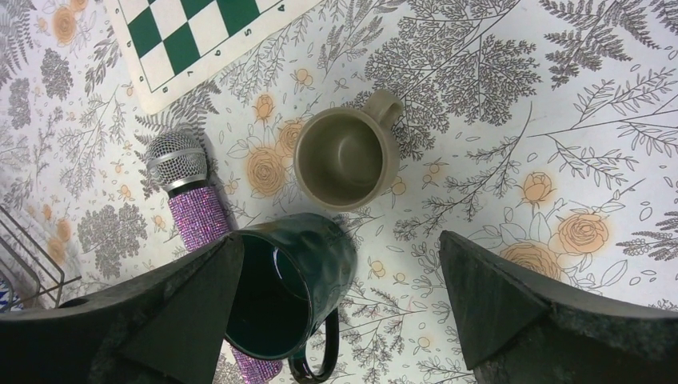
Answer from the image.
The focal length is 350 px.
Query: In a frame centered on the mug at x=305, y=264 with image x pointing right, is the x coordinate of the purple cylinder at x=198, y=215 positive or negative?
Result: negative
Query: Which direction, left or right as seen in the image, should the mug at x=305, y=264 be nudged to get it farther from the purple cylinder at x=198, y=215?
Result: right
